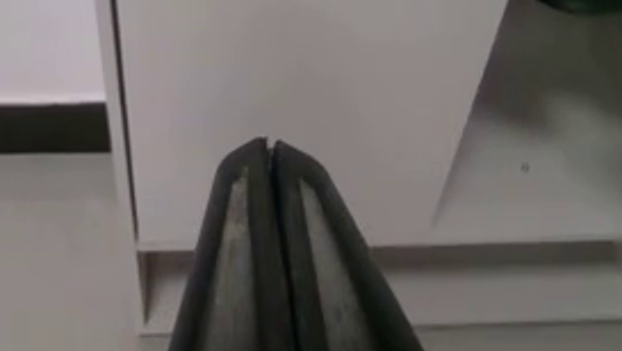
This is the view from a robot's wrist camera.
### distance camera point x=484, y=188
The depth is 55.8 cm.

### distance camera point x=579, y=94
The depth is 63.1 cm.

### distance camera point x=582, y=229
The depth is 54.3 cm.

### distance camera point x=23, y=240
The depth is 60.2 cm.

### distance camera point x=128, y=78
The depth is 37.9 cm.

